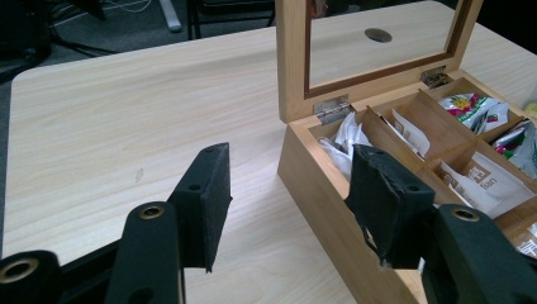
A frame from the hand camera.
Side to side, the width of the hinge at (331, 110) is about 18 mm.
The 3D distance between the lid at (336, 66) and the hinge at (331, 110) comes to 41 mm.
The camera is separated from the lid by 248 mm.
